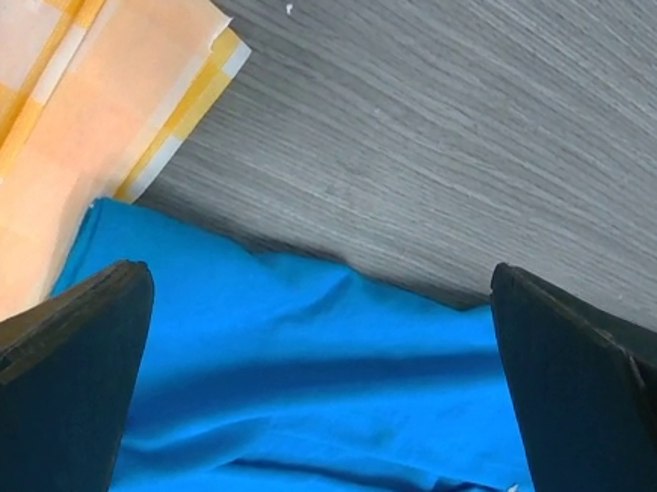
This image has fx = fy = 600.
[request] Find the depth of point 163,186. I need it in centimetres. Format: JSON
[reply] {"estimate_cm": 20.3}
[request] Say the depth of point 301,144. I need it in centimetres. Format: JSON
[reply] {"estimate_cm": 21.2}
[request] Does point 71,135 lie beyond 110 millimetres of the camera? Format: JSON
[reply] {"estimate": true}
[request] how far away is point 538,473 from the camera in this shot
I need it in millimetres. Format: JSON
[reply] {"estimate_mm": 121}
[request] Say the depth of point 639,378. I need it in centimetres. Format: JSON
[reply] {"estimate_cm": 8.1}
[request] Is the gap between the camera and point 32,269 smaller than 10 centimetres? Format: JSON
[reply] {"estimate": false}
